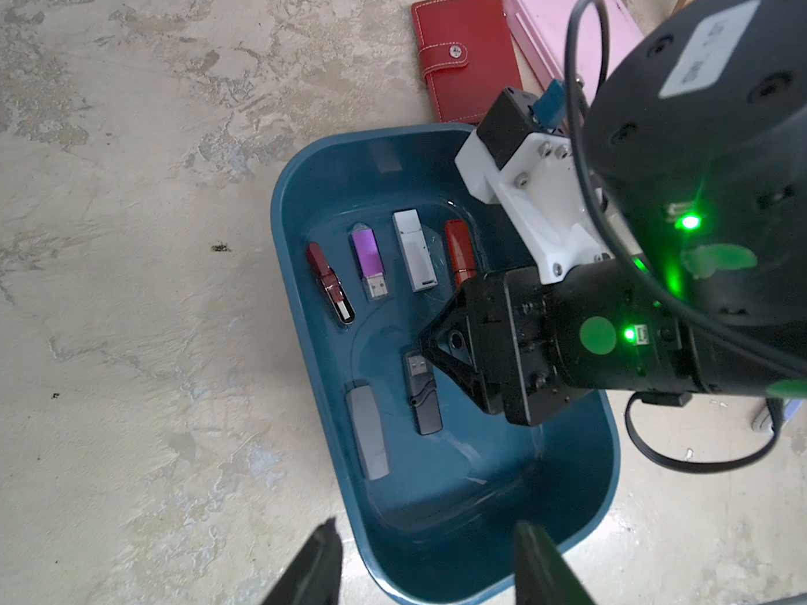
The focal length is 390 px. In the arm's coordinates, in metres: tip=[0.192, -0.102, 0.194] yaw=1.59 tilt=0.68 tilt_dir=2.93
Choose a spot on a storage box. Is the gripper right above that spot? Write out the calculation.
Storage box: pixel (279, 227)
Spot straight below the gripper: (389, 455)
Gap right in the image: about -0.065 m
Gap up in the image: about 0.118 m
Image right, in the arm's axes = (cos(yaw), sin(yaw)) = (cos(1.59), sin(1.59)) = (-0.019, 1.000)
Image up, in the arm's axes = (-sin(yaw), cos(yaw)) = (-1.000, -0.019)
Move = gap right * image right + gap up * image up = -0.065 * (-0.019, 1.000) + 0.118 * (-1.000, -0.019) = (-0.117, -0.067) m
Goal = tip + move = (0.192, -0.102) + (-0.117, -0.067) = (0.075, -0.169) m
Distance to move = sqrt((-0.117)^2 + (-0.067)^2) = 0.135 m
Lined up (within 0.02 m)? 0.135 >= 0.02, so no
